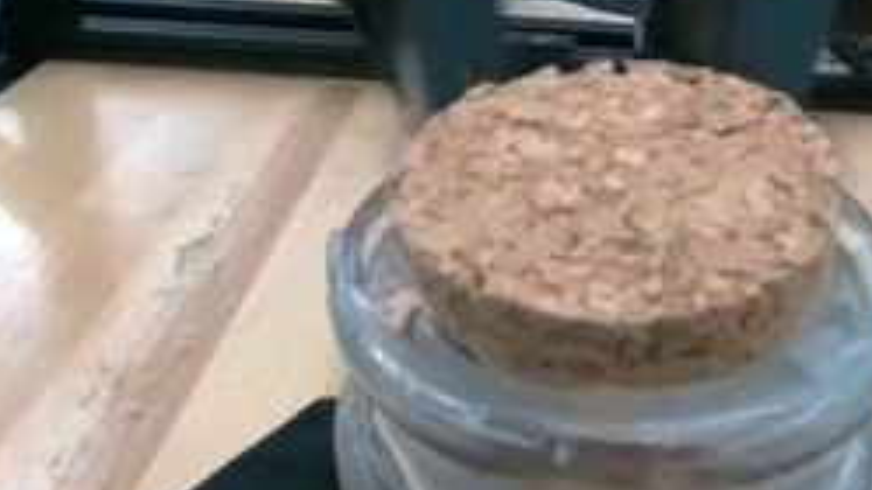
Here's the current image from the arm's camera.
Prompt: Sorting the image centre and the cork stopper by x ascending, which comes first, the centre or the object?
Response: The centre.

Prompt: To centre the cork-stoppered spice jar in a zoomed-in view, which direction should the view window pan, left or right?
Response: Right.

